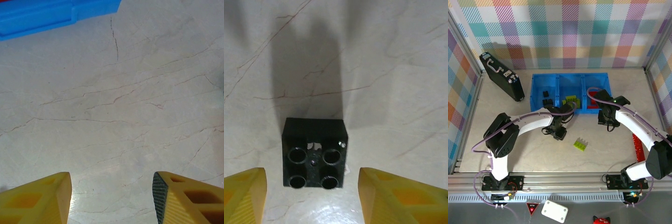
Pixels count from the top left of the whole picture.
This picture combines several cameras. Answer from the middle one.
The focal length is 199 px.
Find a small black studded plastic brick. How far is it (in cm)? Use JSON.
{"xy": [314, 151], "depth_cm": 9.5}
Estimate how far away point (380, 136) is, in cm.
11.5
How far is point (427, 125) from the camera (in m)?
0.112
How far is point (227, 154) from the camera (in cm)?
12.0
